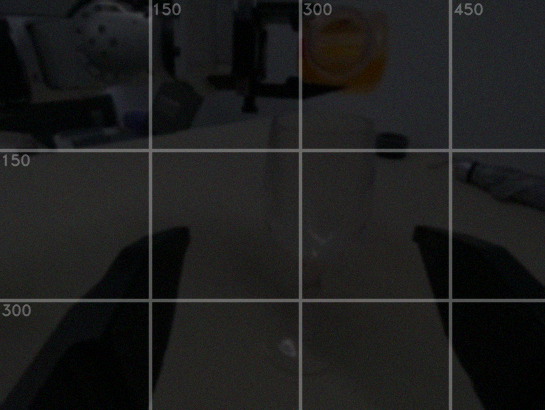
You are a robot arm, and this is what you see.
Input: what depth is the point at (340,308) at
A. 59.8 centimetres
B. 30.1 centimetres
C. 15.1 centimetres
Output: B
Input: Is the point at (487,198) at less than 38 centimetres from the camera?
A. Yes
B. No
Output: B
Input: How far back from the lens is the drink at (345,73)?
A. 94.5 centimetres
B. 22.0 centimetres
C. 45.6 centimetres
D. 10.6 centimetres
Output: B
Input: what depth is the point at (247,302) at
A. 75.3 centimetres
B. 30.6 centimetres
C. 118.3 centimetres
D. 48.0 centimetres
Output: B
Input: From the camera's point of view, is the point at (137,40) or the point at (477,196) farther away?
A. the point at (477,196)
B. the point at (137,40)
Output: A
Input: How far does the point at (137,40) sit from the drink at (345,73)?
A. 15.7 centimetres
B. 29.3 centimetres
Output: A
